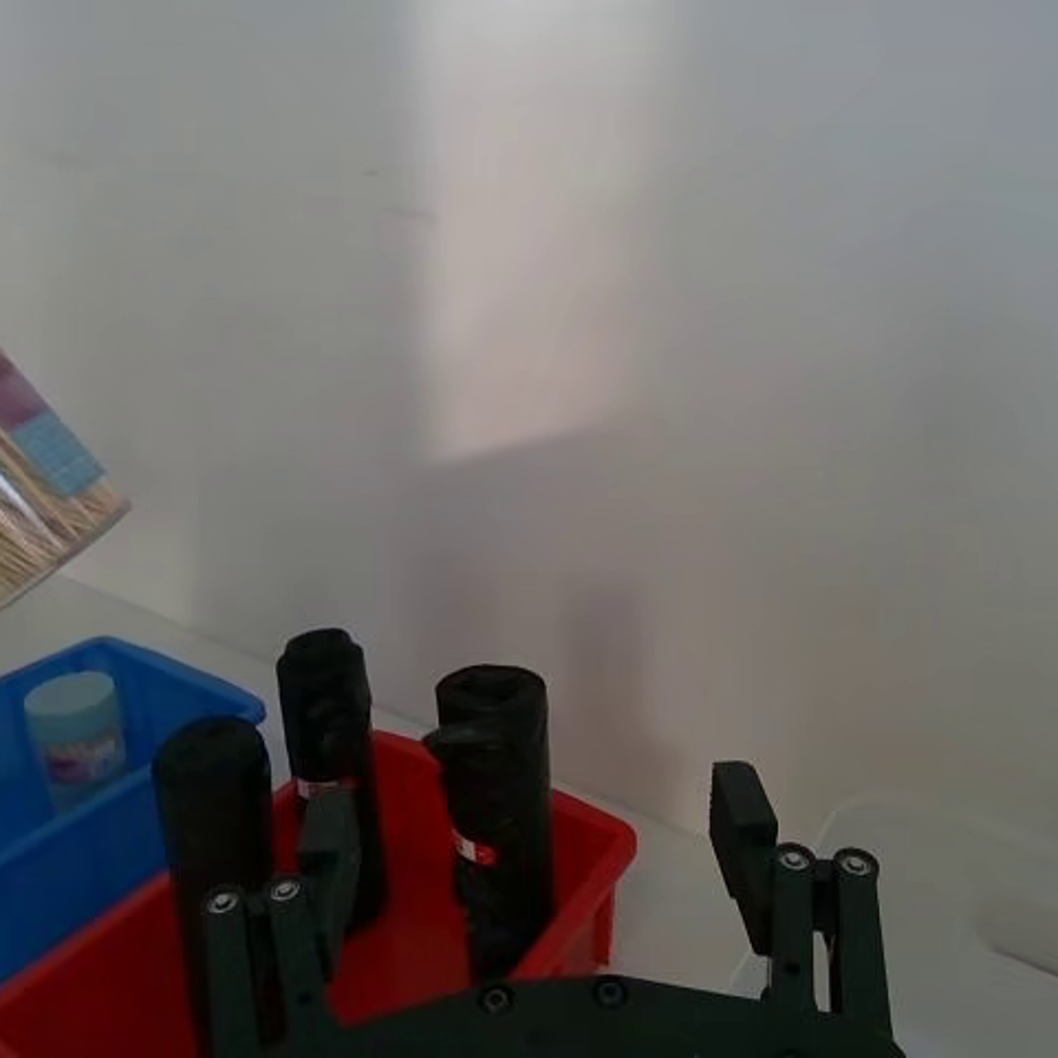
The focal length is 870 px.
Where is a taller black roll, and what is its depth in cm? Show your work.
Position in the image: (486, 743)
Edges: (452, 824), (549, 819)
Apparent size = sqrt((549 - 452)**2 + (824 - 819)**2) = 97 px
Actual size ~ 4.2 cm
Depth = focal length * actual size / apparent size = 870 * 4.2 / 97 = 37.7 cm
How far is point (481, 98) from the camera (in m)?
0.452
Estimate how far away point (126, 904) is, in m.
0.377
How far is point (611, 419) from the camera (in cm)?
46.8
